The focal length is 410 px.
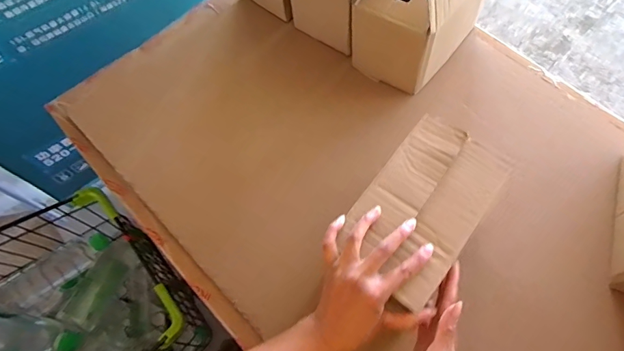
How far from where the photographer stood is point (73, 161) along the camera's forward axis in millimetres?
1304

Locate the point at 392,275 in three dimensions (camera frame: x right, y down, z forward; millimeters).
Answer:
(87, 104, 435)

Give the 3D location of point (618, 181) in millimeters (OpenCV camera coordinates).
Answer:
(497, 10, 622)

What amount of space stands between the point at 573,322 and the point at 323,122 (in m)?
0.501

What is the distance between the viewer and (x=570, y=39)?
5.462 feet

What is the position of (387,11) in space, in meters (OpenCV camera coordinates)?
(0.119, -0.253, 0.608)

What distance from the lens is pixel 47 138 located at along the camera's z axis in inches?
46.76

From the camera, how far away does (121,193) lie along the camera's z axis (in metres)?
0.679

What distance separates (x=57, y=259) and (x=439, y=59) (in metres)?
0.779

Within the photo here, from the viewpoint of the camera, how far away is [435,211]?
472 millimetres

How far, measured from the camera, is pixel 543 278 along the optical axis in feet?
2.004

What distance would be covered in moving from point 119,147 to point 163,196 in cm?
11.4

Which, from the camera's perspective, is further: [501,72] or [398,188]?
[501,72]

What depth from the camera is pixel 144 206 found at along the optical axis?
0.667 m

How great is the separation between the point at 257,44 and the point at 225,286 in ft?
1.474

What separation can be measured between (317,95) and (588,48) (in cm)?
155.3

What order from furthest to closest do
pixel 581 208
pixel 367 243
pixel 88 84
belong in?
pixel 88 84, pixel 581 208, pixel 367 243

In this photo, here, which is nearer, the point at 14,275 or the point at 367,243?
the point at 367,243

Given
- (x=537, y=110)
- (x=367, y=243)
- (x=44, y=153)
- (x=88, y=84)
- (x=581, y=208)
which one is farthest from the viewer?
(x=44, y=153)

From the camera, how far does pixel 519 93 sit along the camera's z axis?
2.314 feet

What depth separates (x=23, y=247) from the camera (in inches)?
31.22

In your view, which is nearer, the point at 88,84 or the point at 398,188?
the point at 398,188

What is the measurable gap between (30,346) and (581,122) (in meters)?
1.072
